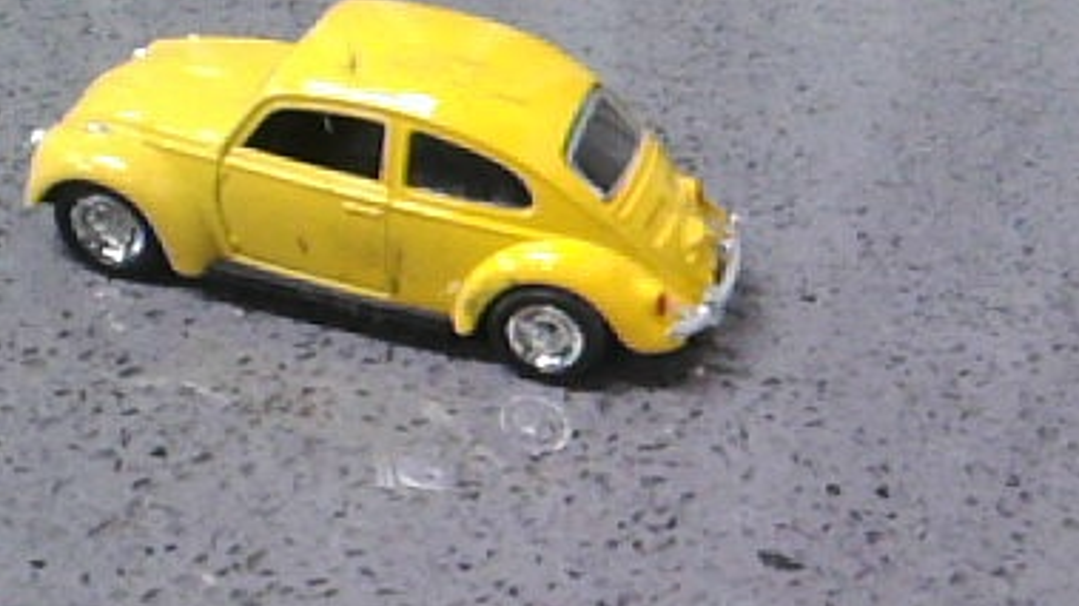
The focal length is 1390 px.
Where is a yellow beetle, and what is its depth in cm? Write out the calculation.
Position in the image: (417, 157)
Endpoints: (87, 94), (740, 252)
Span in pixels = sqrt((740 - 87)^2 + (252 - 94)^2) = 672 px
Physical span ≈ 10.3 cm
Distance = focal length * physical span / span in pixels = 1390 * 10.3 / 672 = 21.3 cm
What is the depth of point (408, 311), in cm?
21.4
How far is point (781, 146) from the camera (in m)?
0.28
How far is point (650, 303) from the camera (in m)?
0.21
